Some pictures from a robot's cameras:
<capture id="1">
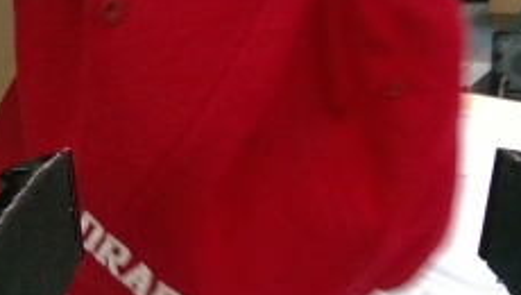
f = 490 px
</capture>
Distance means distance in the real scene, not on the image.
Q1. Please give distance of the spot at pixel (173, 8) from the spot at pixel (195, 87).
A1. 0.02m

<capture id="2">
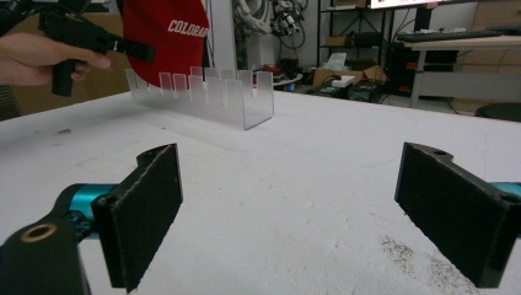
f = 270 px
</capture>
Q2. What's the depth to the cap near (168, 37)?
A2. 0.41m

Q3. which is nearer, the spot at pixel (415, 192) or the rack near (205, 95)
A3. the spot at pixel (415, 192)

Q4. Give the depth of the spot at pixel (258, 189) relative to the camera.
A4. 0.23m

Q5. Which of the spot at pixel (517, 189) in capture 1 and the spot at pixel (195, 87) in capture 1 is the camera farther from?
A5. the spot at pixel (195, 87) in capture 1

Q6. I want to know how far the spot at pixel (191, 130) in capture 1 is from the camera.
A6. 0.14m

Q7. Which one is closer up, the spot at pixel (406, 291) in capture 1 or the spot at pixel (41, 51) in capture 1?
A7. the spot at pixel (41, 51) in capture 1

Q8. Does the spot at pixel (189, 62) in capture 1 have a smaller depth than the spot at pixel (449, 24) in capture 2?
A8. yes

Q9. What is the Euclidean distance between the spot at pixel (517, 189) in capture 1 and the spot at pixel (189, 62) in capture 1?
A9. 0.08m

